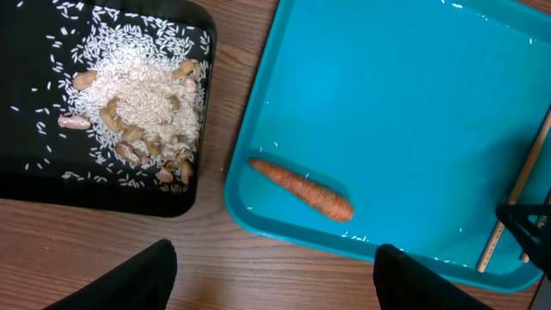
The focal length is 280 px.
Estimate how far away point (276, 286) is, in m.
0.331
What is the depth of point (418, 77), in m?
0.292
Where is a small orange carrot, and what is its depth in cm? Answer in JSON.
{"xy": [300, 191], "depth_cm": 28.4}
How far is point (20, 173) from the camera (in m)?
0.271
